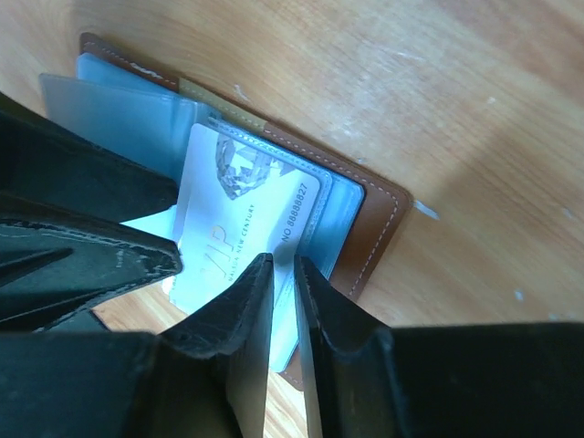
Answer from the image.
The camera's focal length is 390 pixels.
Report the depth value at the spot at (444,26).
It's 10.6 cm away.
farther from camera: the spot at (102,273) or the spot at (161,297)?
The spot at (161,297), I'd say.
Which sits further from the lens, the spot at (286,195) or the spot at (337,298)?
The spot at (286,195) is farther.
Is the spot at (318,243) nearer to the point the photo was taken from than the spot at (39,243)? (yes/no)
No
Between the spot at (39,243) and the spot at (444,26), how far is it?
Looks like 13.2 cm.
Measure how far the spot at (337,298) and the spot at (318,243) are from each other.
That's roughly 4.8 cm.
